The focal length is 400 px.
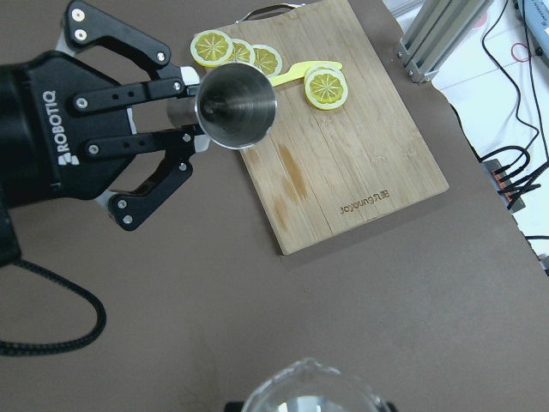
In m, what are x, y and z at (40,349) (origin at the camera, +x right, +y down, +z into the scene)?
(-0.140, 0.087, 0.236)

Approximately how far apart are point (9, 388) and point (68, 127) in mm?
350

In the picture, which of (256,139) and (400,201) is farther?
(400,201)

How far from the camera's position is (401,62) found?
57.9 cm

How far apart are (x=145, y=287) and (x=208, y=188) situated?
0.461 feet

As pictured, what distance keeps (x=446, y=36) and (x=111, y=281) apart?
50.1 centimetres

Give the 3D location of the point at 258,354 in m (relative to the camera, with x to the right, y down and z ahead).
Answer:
(-0.019, 0.171, 0.452)

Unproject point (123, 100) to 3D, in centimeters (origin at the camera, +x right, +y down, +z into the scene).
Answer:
(-8.6, -5.9, 22.6)

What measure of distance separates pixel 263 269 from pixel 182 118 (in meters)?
0.260

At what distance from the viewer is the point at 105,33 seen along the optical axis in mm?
218

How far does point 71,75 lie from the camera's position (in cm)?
21.4

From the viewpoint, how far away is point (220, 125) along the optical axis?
10.23 inches

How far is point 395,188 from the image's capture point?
51.2 cm

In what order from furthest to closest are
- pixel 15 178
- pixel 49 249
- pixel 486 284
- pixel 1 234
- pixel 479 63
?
1. pixel 479 63
2. pixel 486 284
3. pixel 49 249
4. pixel 15 178
5. pixel 1 234

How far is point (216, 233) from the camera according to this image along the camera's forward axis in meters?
0.487

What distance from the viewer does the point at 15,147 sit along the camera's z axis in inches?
7.75

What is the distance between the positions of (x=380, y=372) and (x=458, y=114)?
0.470 metres

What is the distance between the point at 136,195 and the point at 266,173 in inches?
10.43

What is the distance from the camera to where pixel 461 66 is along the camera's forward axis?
732mm

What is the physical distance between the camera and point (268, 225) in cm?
49.8

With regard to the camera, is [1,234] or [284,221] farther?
[284,221]

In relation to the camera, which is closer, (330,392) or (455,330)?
(330,392)

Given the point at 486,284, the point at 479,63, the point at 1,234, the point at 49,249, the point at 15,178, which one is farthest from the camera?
the point at 479,63
